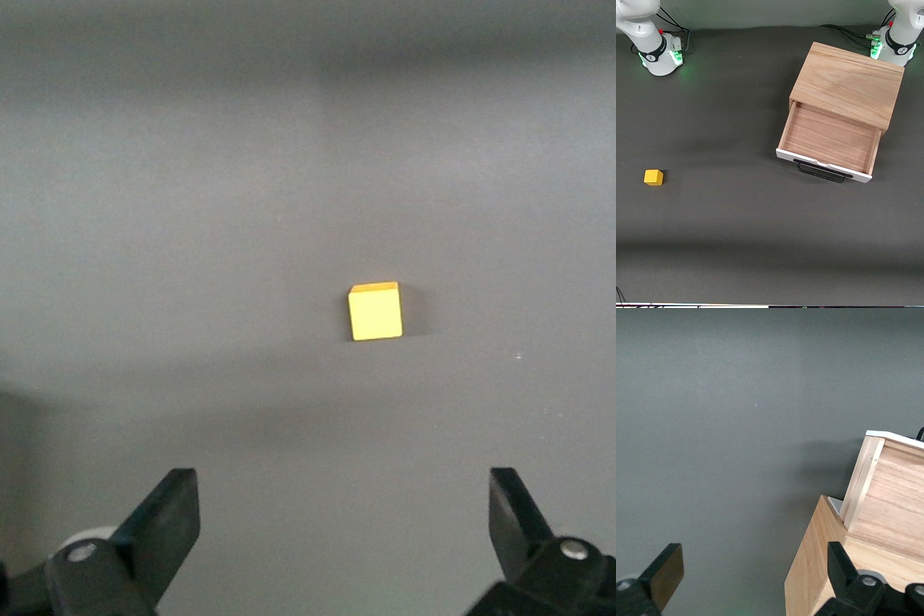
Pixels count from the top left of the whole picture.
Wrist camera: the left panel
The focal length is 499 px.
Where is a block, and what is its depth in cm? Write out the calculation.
Pixel: (375, 312)
Edges: (350, 314), (401, 309)
Apparent size = √((401 − 350)² + (314 − 309)²) = 51 px
Real size ≈ 5.2 cm
Depth = focal length × real size / apparent size = 499 × 5.2 / 51 = 50.9 cm
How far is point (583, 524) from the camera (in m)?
0.600
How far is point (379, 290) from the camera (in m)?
0.504
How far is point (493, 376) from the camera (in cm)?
56.9
